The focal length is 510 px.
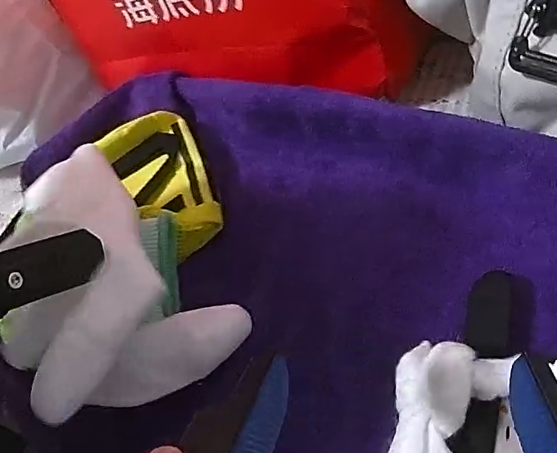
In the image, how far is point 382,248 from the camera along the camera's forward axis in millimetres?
218

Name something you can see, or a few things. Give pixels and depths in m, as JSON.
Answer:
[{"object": "towel", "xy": [389, 208], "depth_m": 0.230}, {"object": "black clip", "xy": [491, 314], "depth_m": 0.176}]

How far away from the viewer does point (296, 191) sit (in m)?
0.256

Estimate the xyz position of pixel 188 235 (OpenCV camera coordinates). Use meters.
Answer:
(-0.043, 0.004, 0.240)

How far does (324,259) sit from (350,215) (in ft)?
0.083

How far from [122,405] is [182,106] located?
7.20 inches

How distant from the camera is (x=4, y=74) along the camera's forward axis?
0.329 m

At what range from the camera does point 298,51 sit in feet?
0.847

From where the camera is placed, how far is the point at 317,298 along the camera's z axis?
214mm

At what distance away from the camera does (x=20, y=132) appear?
14.02 inches

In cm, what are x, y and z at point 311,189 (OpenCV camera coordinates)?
(1.7, -1.8, 25.4)

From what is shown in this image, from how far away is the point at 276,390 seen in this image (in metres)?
0.111

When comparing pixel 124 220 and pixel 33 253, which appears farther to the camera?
pixel 124 220

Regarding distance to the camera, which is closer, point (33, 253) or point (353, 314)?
point (33, 253)

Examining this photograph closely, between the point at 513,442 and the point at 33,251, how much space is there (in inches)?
6.69

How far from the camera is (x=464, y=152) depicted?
20.9 centimetres

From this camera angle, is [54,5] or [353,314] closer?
[353,314]

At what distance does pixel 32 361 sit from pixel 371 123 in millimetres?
185
